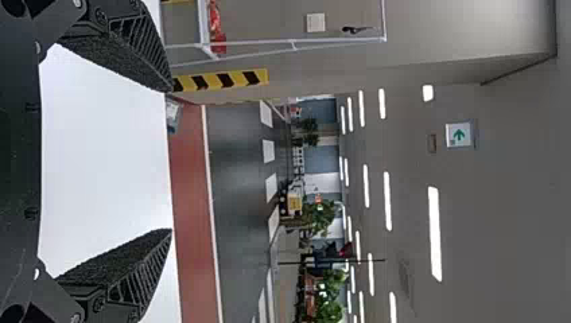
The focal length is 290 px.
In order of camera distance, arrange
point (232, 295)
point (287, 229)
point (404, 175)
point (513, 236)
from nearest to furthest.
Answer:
point (513, 236) → point (232, 295) → point (404, 175) → point (287, 229)

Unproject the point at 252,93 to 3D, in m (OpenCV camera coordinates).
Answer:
(-0.282, -0.569, 2.484)

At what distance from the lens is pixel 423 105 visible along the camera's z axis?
409.3cm

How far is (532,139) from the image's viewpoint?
6.928 ft

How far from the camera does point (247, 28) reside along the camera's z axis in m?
2.048

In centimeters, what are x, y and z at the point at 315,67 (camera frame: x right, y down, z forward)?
(20.8, -63.8, 201.4)

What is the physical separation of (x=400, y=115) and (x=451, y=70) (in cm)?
306.2

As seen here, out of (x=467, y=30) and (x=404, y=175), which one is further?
(x=404, y=175)

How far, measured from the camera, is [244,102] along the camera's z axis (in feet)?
16.819

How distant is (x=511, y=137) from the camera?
92.31 inches

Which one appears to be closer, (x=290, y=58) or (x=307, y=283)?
(x=290, y=58)

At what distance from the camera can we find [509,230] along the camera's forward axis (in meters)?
2.429

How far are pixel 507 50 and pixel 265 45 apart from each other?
1591mm

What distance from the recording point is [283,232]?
28.579ft

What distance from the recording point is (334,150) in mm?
11834

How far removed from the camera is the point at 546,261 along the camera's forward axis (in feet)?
6.796

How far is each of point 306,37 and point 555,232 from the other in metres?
2.162

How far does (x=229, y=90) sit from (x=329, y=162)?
971.0cm

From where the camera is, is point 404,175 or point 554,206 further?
point 404,175

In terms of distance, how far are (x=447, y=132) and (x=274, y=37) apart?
1.968 m

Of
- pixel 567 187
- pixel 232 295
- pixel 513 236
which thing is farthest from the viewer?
pixel 232 295

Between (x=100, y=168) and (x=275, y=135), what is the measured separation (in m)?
9.124

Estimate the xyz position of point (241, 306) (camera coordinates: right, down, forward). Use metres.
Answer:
(-0.614, 2.044, 4.059)
